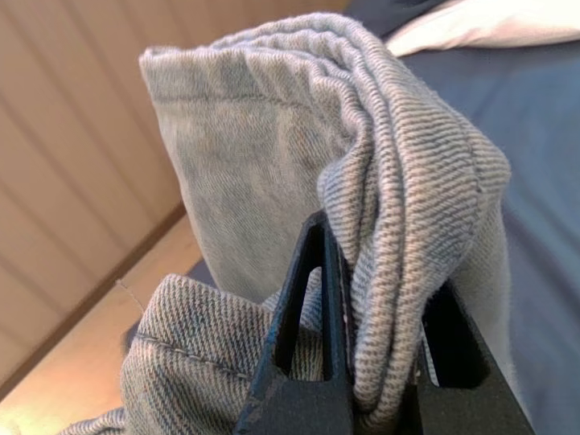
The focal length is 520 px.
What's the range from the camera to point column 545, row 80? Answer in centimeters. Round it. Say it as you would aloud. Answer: eighty-six centimetres
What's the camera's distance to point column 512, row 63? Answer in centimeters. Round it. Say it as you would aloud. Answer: ninety-one centimetres
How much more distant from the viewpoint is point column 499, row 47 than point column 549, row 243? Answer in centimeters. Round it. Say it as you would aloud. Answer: twenty-eight centimetres
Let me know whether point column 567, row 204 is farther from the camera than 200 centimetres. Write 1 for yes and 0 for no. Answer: 0
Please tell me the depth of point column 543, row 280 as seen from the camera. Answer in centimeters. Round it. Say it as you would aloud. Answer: sixty-three centimetres
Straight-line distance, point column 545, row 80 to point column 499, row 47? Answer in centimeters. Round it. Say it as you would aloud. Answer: twelve centimetres
